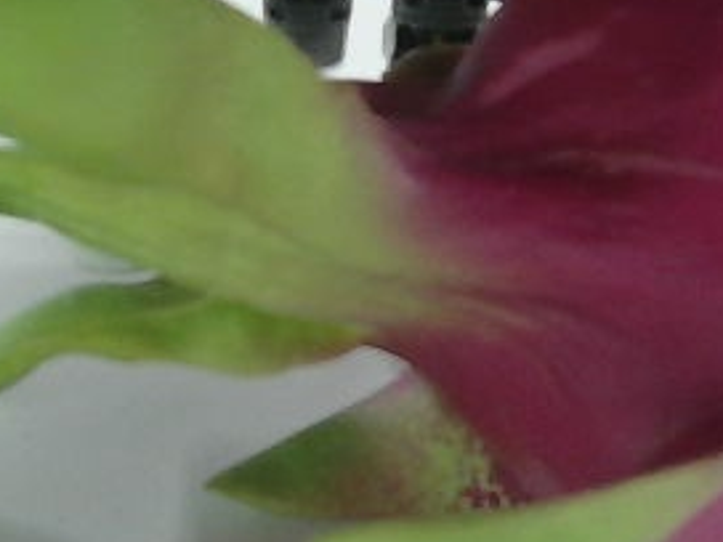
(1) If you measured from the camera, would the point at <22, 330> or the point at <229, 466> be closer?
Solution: the point at <22, 330>
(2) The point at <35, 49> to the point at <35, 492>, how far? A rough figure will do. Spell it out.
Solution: ten centimetres
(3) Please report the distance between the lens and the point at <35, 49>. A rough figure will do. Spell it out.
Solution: nine centimetres
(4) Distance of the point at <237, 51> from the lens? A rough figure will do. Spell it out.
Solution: ten centimetres
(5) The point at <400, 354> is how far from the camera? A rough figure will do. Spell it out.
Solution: thirteen centimetres
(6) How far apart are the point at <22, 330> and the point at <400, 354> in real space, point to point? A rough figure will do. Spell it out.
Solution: six centimetres
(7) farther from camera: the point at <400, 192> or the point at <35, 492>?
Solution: the point at <35, 492>
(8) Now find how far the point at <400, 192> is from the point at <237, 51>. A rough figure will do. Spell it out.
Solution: two centimetres
